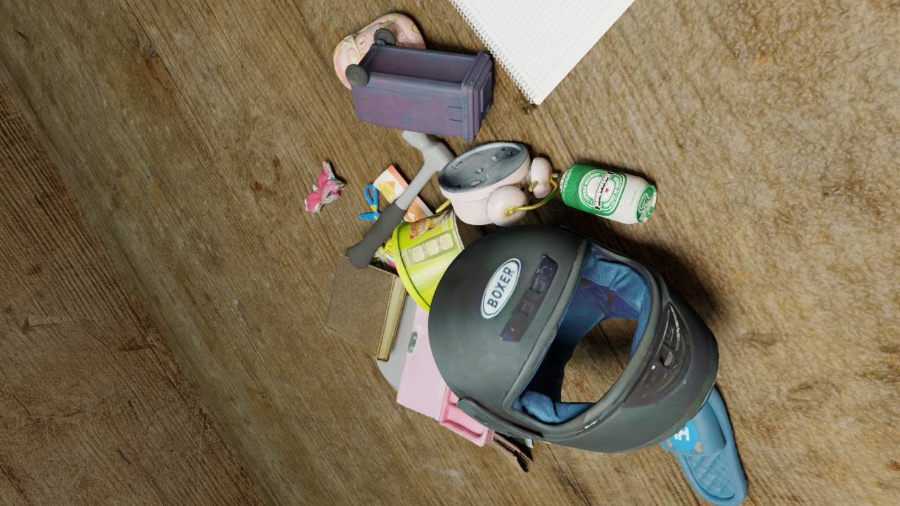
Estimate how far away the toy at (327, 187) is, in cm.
115.2
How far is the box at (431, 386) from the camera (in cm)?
99.6
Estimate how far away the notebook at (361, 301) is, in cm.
113.5
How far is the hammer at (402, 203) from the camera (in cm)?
99.7
